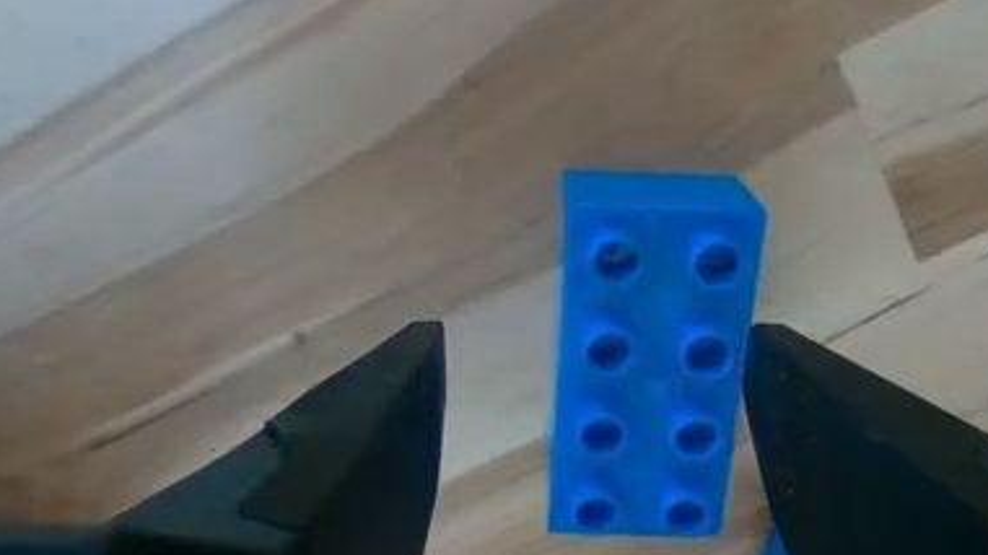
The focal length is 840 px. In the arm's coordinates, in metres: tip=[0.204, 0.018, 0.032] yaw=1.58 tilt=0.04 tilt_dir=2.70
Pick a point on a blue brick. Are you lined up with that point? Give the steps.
Blue brick: at (654, 348)
Going straight down, the gripper lands at: (597, 309)
Gap right in the image ≈ 0.010 m
Gap up in the image ≈ -0.007 m
Image right, in the arm's axes = (cos(yaw), sin(yaw)) = (cos(1.58), sin(1.58)) = (-0.009, 1.000)
Image up, in the arm's axes = (-sin(yaw), cos(yaw)) = (-1.000, -0.009)
Move = gap right · image right + gap up · image up = 0.010 · (-0.009, 1.000) + (-0.007) · (-1.000, -0.009) = (0.007, 0.010) m
Goal = tip + move = (0.204, 0.018) + (0.007, 0.010) = (0.211, 0.028) m
Distance to move = √(0.007² + 0.010²) = 0.012 m
Lined up (within 0.02 m)? 0.012 < 0.02, so yes
